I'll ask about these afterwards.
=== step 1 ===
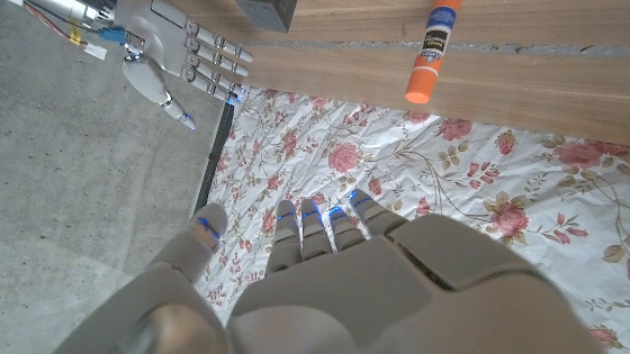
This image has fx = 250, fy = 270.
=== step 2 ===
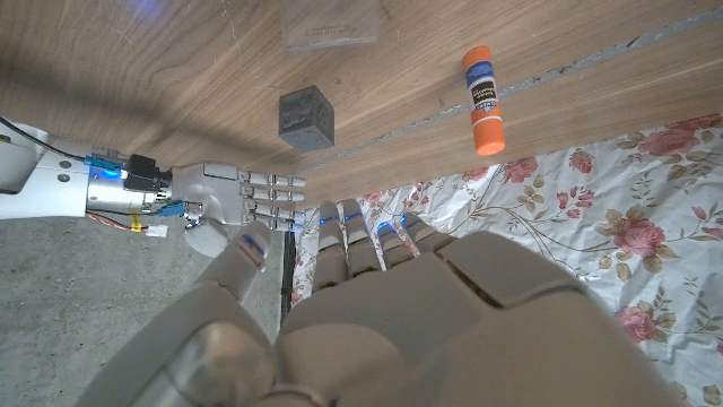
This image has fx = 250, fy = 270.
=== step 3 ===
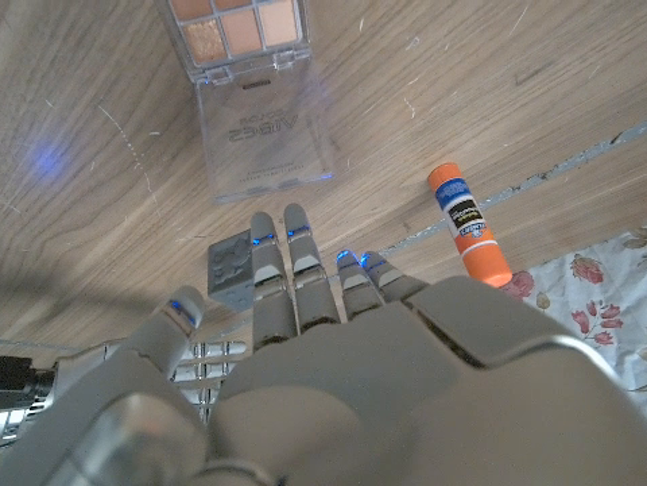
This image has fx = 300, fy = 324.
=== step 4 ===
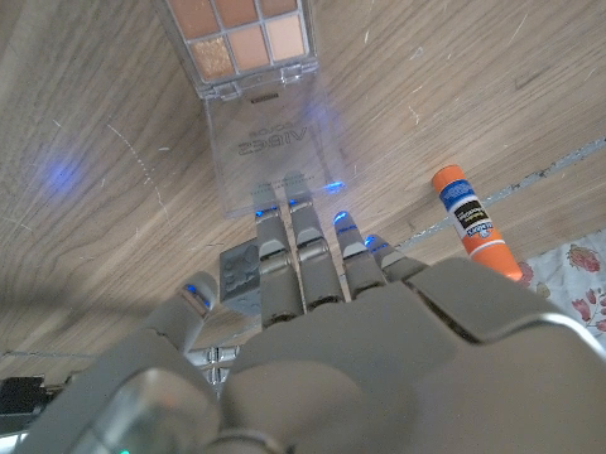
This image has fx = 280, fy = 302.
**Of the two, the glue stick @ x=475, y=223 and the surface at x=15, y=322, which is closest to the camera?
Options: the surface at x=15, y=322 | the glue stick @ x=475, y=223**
the glue stick @ x=475, y=223

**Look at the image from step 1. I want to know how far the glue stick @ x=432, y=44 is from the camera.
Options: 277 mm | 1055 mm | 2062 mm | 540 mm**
277 mm

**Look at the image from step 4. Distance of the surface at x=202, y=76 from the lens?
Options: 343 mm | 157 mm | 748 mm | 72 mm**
157 mm

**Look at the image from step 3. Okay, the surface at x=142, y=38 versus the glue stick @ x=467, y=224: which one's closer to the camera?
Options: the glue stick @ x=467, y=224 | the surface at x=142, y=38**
the surface at x=142, y=38

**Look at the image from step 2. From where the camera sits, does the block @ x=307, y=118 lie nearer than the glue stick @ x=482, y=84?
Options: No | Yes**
No

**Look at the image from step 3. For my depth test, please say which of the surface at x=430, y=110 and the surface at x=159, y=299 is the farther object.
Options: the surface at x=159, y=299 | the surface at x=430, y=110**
the surface at x=159, y=299

